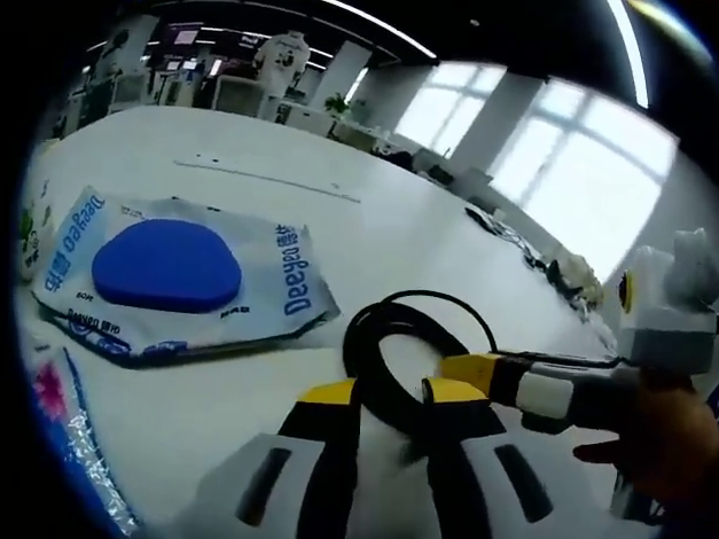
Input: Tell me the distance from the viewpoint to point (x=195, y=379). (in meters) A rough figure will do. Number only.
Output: 0.09
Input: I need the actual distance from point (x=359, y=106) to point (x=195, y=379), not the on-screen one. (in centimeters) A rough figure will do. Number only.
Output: 666
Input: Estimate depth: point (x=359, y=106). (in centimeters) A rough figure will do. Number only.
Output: 522
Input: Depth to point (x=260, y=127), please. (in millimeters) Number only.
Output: 562
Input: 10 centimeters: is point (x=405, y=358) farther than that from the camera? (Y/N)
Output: Y
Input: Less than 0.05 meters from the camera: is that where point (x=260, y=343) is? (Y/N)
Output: N
